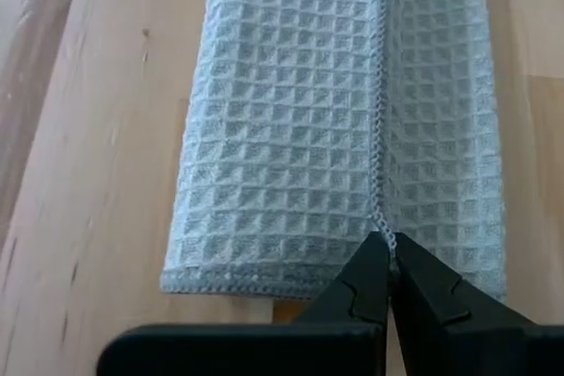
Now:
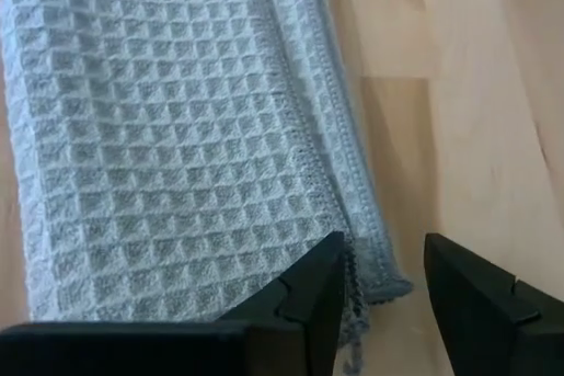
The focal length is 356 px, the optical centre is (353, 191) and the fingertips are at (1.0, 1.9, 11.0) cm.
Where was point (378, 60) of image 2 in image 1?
[546, 60]
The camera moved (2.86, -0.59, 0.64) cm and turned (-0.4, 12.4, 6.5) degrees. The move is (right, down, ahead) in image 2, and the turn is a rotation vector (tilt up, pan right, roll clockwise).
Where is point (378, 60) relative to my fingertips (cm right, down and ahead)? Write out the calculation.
Match in image 1: (546, 60)
Lens distortion: small
Without the rotation = (546, 60) rotated by (0.4, -12.4, -6.5) degrees = (442, 53)
Disparity in x = 442 - 378 = 64 px
Pixels from centre = 442 - 353 = 89 px
Depth = (focal length * move right - pixels from centre * move ahead) / disparity = (356 * 2.86 - 89 * 0.64) / 64 = (1018.16 - 56.96) / 64 = 961.2 / 64 = 15.0 cm
Right of the camera = (x - centre x) * depth / focal length = (378 - 353) * 15.0 / 356 = 1.1 cm
Down from the camera = (y - centre y) * depth / focal length = (60 - 191) * 15.0 / 356 = -5.5 cm
Offset = (right, down, depth) - fingertips = (1.1, -5.5, 15.0) - (1.0, 1.9, 11.0) = (0.1, -7.4, 4.0) cm
Between the fingers? no
